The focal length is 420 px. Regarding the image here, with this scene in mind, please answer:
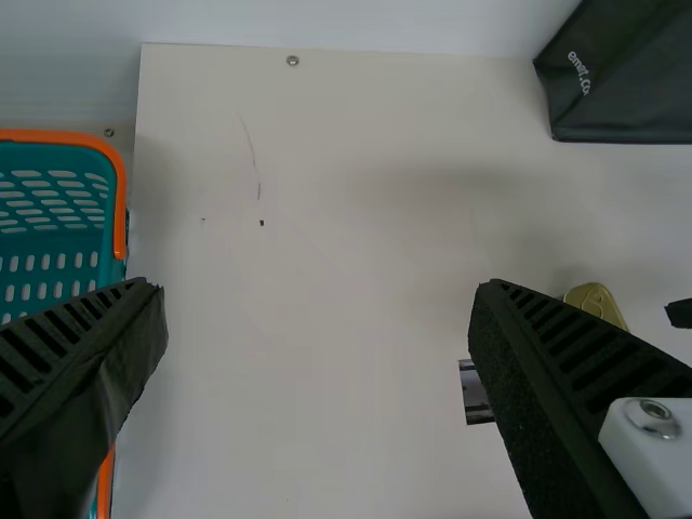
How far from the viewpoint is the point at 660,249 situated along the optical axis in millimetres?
497

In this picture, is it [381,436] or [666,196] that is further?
[666,196]

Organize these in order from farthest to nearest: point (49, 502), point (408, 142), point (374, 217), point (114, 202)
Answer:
point (408, 142) → point (374, 217) → point (114, 202) → point (49, 502)

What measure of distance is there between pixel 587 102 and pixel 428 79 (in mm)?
184

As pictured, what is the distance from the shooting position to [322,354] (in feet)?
1.312

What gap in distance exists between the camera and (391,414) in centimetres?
39.2

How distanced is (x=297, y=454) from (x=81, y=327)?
32.4cm

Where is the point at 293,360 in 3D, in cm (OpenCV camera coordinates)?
(-4.9, 10.1, 39.4)

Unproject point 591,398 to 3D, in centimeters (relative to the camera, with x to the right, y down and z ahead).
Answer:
(4.3, 2.5, 7.2)

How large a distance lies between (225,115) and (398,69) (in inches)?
8.56

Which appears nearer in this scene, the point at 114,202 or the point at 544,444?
the point at 544,444

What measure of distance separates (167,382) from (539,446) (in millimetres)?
364

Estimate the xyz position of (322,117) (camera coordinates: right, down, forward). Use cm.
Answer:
(-2.7, -15.4, 48.0)

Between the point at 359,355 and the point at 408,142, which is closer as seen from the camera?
the point at 359,355

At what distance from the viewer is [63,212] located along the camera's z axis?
1.595 ft

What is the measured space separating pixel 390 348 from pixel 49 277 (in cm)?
43.2

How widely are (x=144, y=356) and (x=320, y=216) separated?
34.8 centimetres

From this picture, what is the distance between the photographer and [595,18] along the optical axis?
452 millimetres

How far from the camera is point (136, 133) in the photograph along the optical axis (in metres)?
0.442

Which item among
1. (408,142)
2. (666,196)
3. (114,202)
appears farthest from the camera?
(666,196)

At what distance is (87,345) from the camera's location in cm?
8.4

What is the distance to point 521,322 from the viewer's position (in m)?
0.093

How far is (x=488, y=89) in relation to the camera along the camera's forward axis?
530mm
